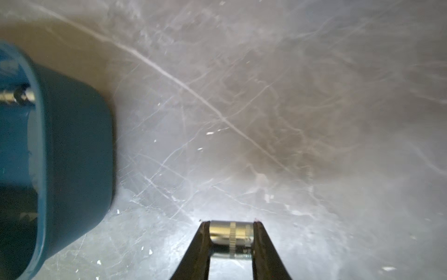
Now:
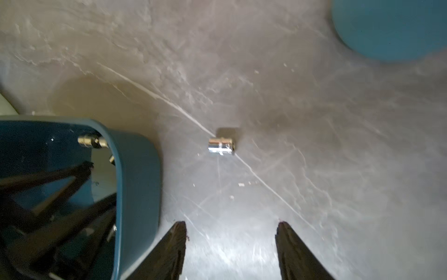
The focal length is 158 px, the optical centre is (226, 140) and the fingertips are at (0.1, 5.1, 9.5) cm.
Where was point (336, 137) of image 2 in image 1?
[308, 69]
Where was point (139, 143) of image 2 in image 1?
[79, 86]
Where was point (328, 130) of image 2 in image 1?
[299, 63]
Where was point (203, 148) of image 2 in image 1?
[164, 96]
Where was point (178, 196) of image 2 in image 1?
[137, 156]
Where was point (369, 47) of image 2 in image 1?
out of view
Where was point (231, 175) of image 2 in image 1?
[198, 124]
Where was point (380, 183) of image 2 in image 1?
[352, 114]
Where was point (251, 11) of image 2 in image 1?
out of view
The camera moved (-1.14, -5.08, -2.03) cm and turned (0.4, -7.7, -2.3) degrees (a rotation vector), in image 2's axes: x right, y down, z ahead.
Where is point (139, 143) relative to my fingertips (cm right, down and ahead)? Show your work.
Same point in image 1: (79, 86)
Lens distortion: small
With the camera's turn undone = (79, 86) rotated by (-0.4, 7.7, 2.3) degrees = (117, 88)
Parallax in y = 88 - 143 = -55 px
Pixels from centre = 88 - 140 = -52 px
Depth = (focal length * move down - pixels from centre * move ahead) / parallax = (158 * (-5.08) - (-52) * (-2.03)) / (-55) = (-802.64 - 105.56) / (-55) = -908.2 / (-55) = 16.5 cm
Right of the camera = (x - centre x) * depth / focal length = (139 - 226) * 16.5 / 158 = -9.1 cm
Down from the camera = (y - centre y) * depth / focal length = (143 - 140) * 16.5 / 158 = 0.3 cm
Offset = (right, down, depth) - fingertips = (-9.1, 0.3, 16.5) - (0.1, 5.1, 9.5) = (-9.2, -4.8, 7.0) cm
If I closed now, would that point be between the fingertips? no
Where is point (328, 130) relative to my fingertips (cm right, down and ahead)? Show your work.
Same point in image 1: (299, 63)
Lens distortion: small
With the camera's turn undone = (299, 63) rotated by (-0.4, 7.7, 2.3) degrees = (330, 62)
Parallax in y = 62 - 130 = -68 px
Pixels from centre = 62 - 140 = -78 px
Depth = (focal length * move down - pixels from centre * move ahead) / parallax = (158 * (-5.08) - (-78) * (-2.03)) / (-68) = (-802.64 - 158.34) / (-68) = -960.98 / (-68) = 14.1 cm
Right of the camera = (x - centre x) * depth / focal length = (328 - 226) * 14.1 / 158 = 9.1 cm
Down from the camera = (y - centre y) * depth / focal length = (130 - 140) * 14.1 / 158 = -0.9 cm
Offset = (right, down, depth) - fingertips = (9.1, -0.9, 14.1) - (0.1, 5.1, 9.5) = (9.0, -6.0, 4.6) cm
If I closed now, would that point be between the fingertips? no
